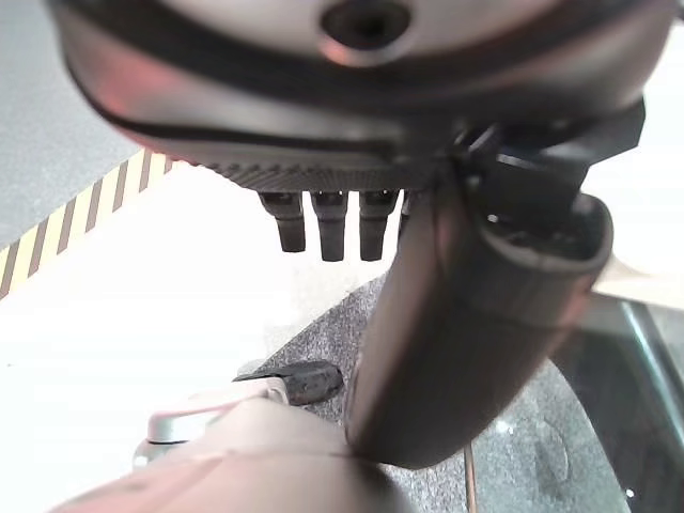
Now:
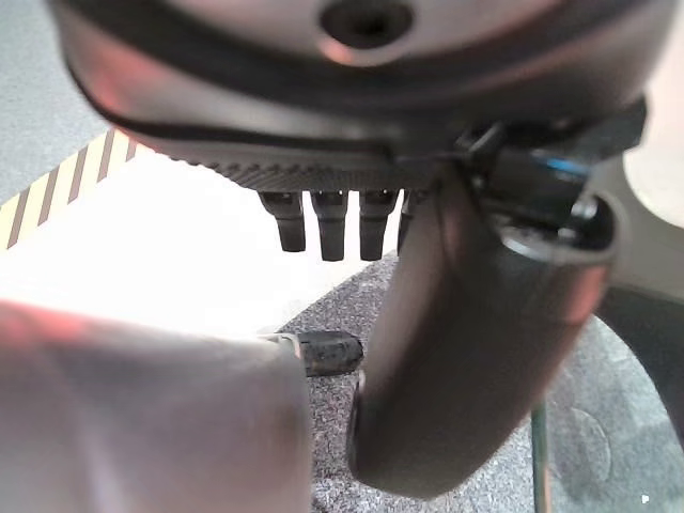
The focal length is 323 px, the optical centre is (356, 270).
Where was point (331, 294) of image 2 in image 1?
[312, 327]
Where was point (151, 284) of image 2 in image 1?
[141, 327]
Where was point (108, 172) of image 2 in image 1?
[96, 223]
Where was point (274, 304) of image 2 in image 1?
[258, 339]
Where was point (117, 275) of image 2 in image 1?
[108, 320]
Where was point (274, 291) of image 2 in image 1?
[258, 327]
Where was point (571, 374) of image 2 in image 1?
[529, 387]
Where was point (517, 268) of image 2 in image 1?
on the gripper
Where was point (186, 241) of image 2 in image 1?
[173, 284]
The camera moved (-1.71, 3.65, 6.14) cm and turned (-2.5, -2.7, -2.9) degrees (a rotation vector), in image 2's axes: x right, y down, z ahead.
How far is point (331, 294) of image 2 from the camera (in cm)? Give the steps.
Same point in image 1: (312, 327)
Lens distortion: small
Without the rotation = (312, 327) rotated by (2.5, 2.7, 2.9) degrees = (325, 310)
Disparity in y = 310 - 294 = 16 px
Pixels from centre = 310 - 270 = 40 px
Depth = (focal length · move down - pixels from centre · move ahead) / disparity = (323 · 3.65 - 40 · 6.14) / 16 = (1178.95 - 245.6) / 16 = 933.35 / 16 = 58.3 cm
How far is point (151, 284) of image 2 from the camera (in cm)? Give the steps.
Same point in image 1: (141, 327)
Lens distortion: small
Without the rotation = (141, 327) rotated by (2.5, 2.7, 2.9) degrees = (161, 301)
Disparity in y = 301 - 284 = 17 px
Pixels from centre = 301 - 270 = 31 px
Depth = (focal length · move down - pixels from centre · move ahead) / disparity = (323 · 3.65 - 31 · 6.14) / 17 = (1178.95 - 190.34) / 17 = 988.61 / 17 = 58.2 cm
